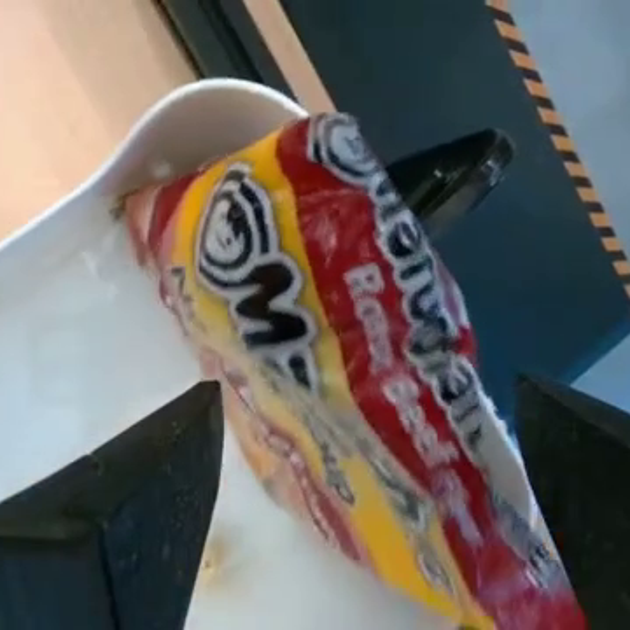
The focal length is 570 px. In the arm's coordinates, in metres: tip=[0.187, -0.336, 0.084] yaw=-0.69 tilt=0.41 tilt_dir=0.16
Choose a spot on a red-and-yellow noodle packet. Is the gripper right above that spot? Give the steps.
Red-and-yellow noodle packet: pixel (354, 350)
Going straight down, the gripper lands at: (365, 411)
Gap right in the picture ≈ -0.009 m
Gap up in the picture ≈ 0.014 m
Picture right, in the arm's axes = (cos(yaw), sin(yaw)) = (cos(-0.69), sin(-0.69)) = (0.771, -0.637)
Picture up, in the arm's axes = (-sin(yaw), cos(yaw)) = (0.637, 0.771)
Move = gap right * picture right + gap up * picture up = -0.009 * (0.771, -0.637) + 0.014 * (0.637, 0.771) = (0.002, 0.017) m
Goal = tip + move = (0.187, -0.336) + (0.002, 0.017) = (0.189, -0.319) m
Length of the move = sqrt(0.002^2 + 0.017^2) = 0.017 m
Lined up (within 0.02 m)? 0.017 < 0.02, so yes
